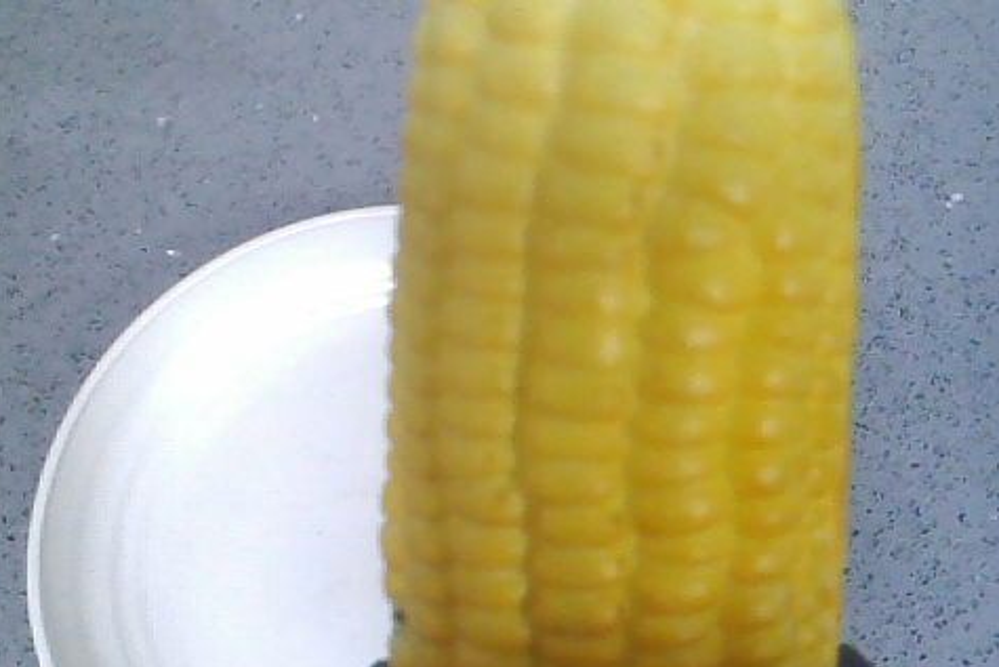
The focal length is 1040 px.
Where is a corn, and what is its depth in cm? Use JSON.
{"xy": [625, 310], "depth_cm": 8.7}
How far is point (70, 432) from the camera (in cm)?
30.1
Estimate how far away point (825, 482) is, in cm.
9.7
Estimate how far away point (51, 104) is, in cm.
37.5
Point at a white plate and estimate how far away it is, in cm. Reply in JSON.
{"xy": [209, 609], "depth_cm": 30.3}
